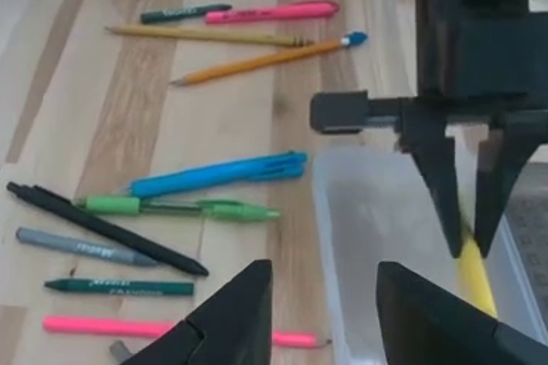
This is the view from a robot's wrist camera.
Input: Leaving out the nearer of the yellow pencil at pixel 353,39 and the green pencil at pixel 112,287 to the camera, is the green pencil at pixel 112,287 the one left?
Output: no
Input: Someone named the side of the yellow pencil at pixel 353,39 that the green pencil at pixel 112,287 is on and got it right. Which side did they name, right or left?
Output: left
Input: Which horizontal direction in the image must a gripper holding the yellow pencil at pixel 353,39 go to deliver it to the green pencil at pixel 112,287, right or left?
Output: left
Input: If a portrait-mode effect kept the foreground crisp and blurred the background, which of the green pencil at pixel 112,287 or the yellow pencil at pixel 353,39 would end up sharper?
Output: the green pencil
